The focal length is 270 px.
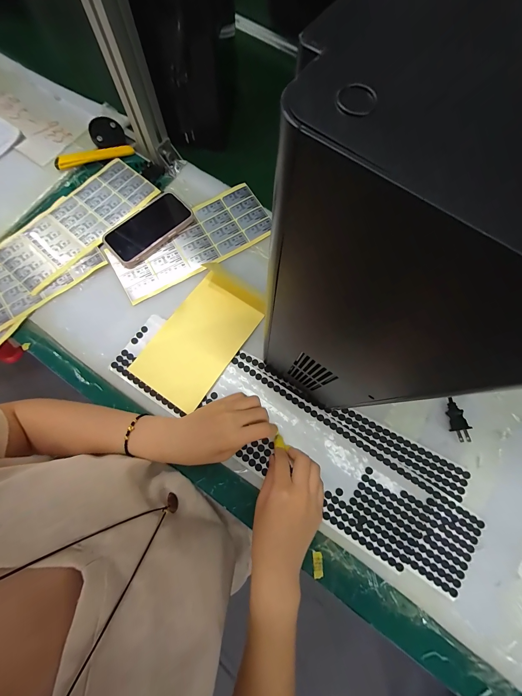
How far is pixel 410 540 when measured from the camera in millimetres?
354

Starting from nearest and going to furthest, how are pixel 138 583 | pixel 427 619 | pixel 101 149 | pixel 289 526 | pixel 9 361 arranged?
pixel 138 583, pixel 289 526, pixel 427 619, pixel 101 149, pixel 9 361

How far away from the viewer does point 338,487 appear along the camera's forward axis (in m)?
0.368

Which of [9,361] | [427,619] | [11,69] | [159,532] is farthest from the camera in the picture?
[9,361]

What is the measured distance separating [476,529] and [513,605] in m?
0.089

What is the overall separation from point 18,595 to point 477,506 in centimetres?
49.7

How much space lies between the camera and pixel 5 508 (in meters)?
0.188

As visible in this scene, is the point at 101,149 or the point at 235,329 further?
the point at 101,149

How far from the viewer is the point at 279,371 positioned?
16.20 inches

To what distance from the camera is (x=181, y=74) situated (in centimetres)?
36.0

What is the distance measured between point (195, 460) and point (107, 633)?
0.161 meters

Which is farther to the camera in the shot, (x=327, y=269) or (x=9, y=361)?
(x=9, y=361)

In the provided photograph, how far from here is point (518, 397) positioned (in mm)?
401

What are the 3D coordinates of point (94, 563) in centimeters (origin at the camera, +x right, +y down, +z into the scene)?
(-11.9, 15.4, 19.2)

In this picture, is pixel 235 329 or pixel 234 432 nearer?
pixel 234 432

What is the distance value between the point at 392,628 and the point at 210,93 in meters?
0.769

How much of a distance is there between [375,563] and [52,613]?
352mm

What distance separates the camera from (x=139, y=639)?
0.180m

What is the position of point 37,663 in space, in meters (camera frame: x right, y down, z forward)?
(-0.123, 0.174, 0.148)

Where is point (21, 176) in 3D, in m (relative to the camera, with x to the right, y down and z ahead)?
(-0.450, -0.322, 0.504)

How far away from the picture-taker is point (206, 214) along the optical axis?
481 millimetres

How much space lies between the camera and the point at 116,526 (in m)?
0.227

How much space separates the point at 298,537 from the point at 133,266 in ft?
1.491
